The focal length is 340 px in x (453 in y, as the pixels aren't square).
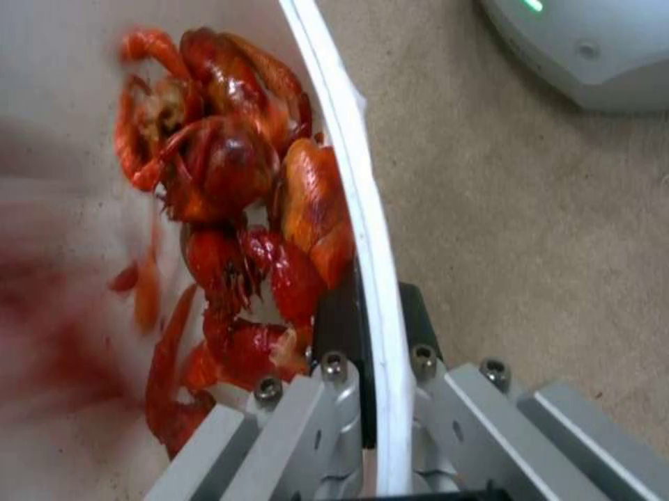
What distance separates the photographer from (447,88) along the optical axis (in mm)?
685

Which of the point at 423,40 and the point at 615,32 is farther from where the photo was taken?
the point at 423,40

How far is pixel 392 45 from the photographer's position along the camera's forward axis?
28.54 inches

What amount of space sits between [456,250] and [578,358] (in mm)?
250

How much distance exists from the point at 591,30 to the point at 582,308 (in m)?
0.347

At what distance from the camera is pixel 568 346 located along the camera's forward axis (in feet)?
1.989

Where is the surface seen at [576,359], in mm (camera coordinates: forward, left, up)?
(603, -433, -146)

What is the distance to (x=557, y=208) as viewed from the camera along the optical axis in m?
0.615

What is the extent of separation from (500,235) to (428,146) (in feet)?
0.632

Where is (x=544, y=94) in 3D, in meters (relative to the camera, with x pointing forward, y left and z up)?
(0.625, -0.390, 0.215)

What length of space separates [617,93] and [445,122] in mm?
268

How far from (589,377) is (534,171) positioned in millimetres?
291

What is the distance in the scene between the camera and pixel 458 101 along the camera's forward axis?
0.678 m

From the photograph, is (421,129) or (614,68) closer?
(614,68)

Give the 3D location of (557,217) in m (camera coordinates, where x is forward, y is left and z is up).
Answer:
(0.615, -0.405, 0.044)

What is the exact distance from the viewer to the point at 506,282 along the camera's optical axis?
0.644 m

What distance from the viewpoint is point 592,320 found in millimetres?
592

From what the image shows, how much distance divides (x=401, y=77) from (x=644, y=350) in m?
0.570

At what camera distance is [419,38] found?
2.312 feet

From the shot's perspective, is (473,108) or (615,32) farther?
(473,108)

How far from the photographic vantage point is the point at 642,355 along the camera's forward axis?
0.566 meters
